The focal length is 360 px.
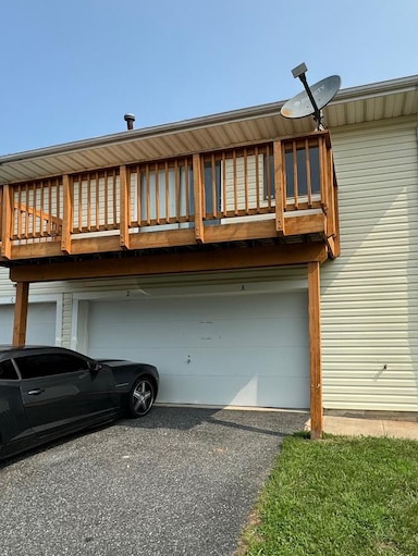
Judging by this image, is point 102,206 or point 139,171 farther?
point 102,206

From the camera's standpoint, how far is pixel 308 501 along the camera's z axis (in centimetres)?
298

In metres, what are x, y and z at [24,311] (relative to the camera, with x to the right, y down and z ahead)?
(-3.24, 0.62, 6.96)

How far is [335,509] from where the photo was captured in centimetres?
279

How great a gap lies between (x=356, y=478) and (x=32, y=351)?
13.1 feet

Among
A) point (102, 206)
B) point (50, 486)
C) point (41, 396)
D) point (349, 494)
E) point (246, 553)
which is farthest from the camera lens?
point (102, 206)

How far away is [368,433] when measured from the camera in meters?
4.88

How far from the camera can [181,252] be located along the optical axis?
5.85 meters

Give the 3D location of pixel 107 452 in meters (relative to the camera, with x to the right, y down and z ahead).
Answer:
(-1.21, 2.14, 4.52)

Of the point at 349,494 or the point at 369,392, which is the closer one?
the point at 349,494

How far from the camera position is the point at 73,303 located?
8.24 m

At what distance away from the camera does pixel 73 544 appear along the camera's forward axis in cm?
266

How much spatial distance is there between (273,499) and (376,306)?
403 cm

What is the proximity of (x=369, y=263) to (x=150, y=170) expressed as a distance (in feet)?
13.0

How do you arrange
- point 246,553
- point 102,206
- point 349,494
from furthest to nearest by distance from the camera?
point 102,206
point 349,494
point 246,553

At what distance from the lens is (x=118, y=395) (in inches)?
222

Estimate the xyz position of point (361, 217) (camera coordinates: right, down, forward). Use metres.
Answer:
(2.79, -1.11, 6.29)

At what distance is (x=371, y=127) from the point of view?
6388 mm

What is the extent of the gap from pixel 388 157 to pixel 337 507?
18.9 feet

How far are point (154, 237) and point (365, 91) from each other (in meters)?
4.12

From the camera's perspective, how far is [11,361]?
14.4 feet

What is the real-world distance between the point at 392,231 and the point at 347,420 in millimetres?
3360

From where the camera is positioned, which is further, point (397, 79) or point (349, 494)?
point (397, 79)
